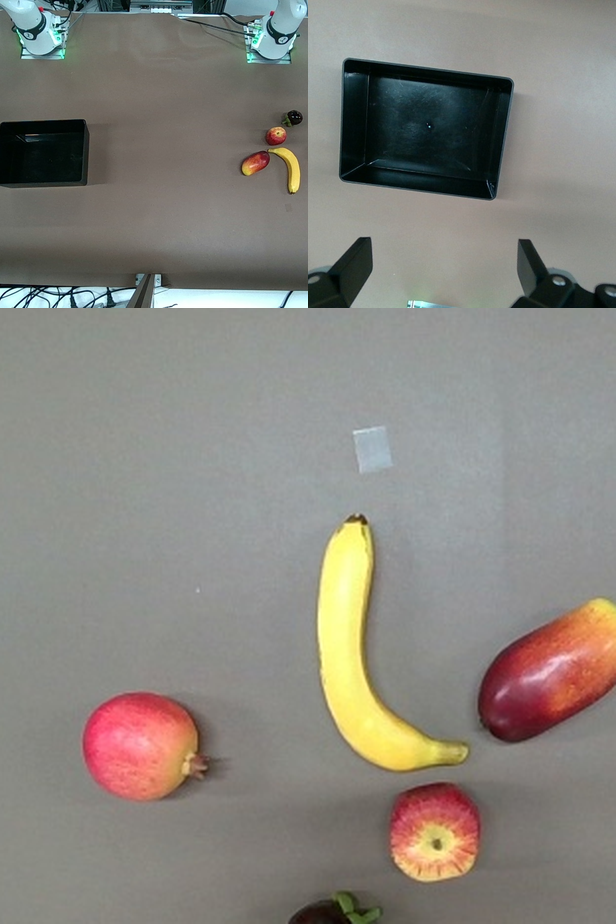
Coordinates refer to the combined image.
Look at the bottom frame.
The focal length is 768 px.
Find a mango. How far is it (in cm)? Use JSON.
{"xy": [553, 666], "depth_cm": 50.6}
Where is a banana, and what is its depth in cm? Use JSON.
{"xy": [354, 654], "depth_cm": 53.6}
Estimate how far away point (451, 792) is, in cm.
53.4
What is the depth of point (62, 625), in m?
0.571
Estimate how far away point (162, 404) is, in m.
0.543
